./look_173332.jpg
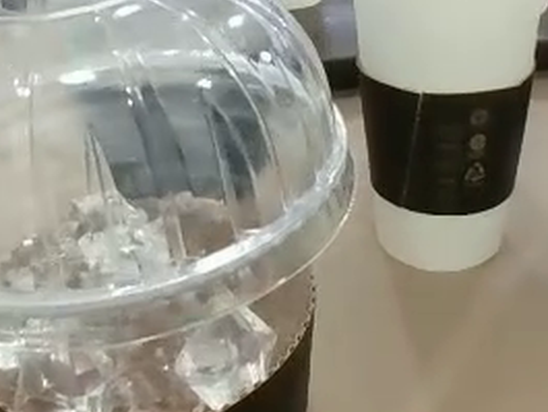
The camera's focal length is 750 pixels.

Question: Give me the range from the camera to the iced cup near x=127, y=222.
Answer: Estimated at 103 mm.

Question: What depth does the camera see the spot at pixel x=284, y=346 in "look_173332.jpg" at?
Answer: Estimated at 136 mm.

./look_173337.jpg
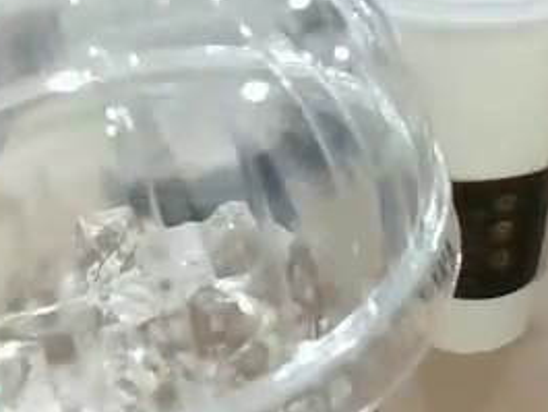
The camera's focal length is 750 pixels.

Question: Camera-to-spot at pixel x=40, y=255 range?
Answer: About 92 mm.

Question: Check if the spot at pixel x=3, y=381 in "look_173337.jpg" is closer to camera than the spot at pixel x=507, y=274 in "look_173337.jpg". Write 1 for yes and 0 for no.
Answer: 1

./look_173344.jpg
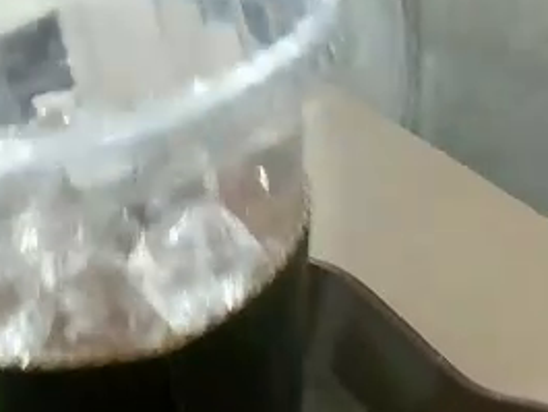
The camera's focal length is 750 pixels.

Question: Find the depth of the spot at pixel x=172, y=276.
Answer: The depth is 100 mm.

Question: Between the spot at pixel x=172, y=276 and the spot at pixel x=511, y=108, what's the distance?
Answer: The distance is about 356 mm.

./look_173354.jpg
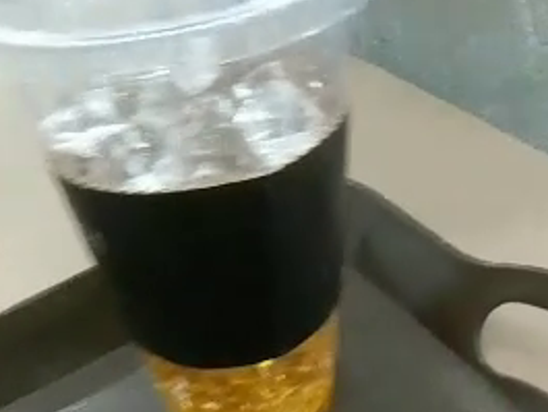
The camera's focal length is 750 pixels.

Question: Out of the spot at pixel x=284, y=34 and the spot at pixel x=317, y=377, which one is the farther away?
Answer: The farther one is the spot at pixel x=317, y=377.

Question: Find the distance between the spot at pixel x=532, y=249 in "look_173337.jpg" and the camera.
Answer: 298 mm or so.

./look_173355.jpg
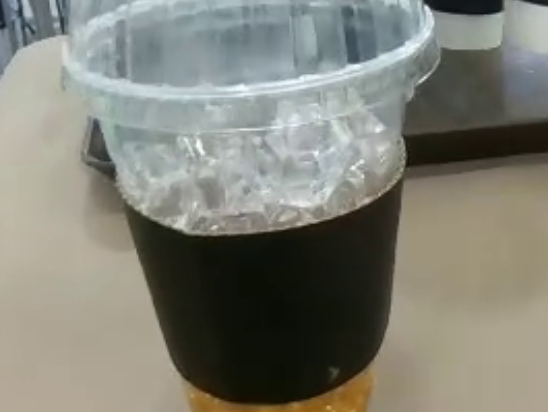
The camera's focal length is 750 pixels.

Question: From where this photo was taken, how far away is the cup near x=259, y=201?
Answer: That's 165 mm.

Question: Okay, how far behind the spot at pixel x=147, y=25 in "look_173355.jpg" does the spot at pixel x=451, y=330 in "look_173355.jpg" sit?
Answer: It's 146 mm deeper.

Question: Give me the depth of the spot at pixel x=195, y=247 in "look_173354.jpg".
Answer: It's about 161 mm away.

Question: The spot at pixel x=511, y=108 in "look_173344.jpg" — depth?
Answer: The depth is 416 mm.

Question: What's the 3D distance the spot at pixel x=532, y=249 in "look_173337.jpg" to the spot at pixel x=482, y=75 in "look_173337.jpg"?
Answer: Just about 86 mm.

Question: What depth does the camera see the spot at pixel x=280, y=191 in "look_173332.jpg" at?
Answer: 112 mm from the camera.

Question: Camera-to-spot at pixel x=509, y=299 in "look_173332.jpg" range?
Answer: Close to 315 mm.

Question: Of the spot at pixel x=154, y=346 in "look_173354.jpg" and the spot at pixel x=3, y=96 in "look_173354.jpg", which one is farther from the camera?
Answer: The spot at pixel x=3, y=96 in "look_173354.jpg" is the farther one.

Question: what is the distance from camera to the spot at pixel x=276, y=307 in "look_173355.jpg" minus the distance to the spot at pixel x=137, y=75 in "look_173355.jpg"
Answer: Something like 26 mm.

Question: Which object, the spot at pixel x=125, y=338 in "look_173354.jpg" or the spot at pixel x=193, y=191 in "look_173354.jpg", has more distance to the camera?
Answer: The spot at pixel x=125, y=338 in "look_173354.jpg" is deeper.

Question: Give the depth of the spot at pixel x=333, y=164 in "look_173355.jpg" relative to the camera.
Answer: Approximately 164 mm.

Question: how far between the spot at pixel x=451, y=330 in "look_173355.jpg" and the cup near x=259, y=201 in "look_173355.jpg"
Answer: ~164 mm

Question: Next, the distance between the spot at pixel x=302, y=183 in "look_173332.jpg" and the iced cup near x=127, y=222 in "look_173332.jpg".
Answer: 28 mm or so.

